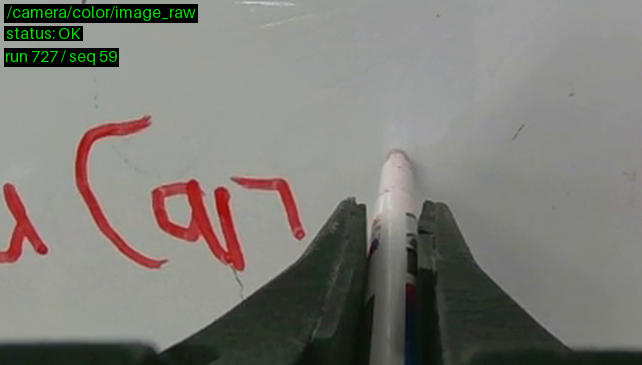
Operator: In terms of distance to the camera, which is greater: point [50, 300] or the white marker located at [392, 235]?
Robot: Point [50, 300]
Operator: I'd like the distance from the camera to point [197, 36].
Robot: ~0.185 meters
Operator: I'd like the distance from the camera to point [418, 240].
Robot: ~0.130 meters
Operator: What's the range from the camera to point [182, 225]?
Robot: ~0.207 meters
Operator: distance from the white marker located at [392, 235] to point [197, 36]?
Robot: ~0.077 meters
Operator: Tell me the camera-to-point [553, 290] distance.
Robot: ~0.203 meters
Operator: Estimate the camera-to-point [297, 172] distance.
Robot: ~0.197 meters
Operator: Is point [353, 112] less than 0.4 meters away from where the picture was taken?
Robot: Yes
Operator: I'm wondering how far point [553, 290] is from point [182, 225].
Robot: ~0.104 meters
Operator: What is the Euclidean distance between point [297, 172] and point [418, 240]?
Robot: ~0.072 meters
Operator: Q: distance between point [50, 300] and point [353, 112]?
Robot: ~0.102 meters
